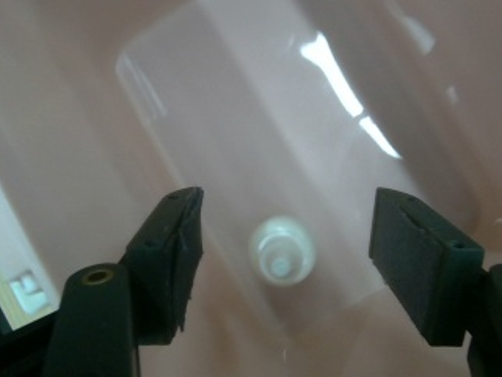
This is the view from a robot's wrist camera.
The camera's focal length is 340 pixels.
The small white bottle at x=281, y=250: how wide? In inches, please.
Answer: Just about 1.6 inches.
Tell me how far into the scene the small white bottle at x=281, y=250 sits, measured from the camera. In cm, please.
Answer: That's 20.1 centimetres.
